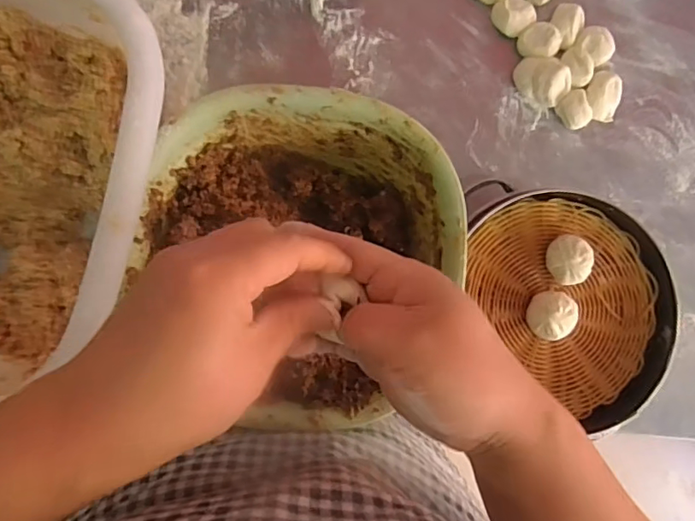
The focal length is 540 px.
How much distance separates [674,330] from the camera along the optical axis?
0.41 meters

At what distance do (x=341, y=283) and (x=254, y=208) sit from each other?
164 millimetres

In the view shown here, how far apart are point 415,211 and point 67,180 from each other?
26.8cm

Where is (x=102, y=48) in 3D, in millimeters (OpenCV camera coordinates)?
(-174, -152, 386)

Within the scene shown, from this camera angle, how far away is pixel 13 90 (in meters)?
0.38

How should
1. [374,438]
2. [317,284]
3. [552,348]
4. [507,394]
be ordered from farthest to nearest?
1. [552,348]
2. [374,438]
3. [317,284]
4. [507,394]

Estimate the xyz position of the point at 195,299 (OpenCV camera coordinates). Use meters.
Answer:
(-0.058, 0.015, 0.210)

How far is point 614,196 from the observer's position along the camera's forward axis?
492mm

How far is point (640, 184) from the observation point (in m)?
0.49

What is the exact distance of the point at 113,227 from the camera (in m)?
0.33

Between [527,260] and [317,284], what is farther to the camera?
[527,260]

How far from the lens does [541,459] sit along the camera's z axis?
24.9 centimetres

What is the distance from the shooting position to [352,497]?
0.25m

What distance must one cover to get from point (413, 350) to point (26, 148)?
311mm

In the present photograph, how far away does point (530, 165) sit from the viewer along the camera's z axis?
48.7cm

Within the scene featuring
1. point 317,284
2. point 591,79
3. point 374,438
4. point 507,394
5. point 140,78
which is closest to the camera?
point 507,394

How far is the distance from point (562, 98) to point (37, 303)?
46.4 centimetres

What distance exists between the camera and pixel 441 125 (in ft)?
1.60

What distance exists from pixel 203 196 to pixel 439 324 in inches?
9.19

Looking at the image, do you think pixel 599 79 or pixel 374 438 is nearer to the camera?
pixel 374 438

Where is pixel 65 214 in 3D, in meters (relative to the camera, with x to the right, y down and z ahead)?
(-0.223, -0.037, 0.437)

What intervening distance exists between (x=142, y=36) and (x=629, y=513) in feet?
1.25
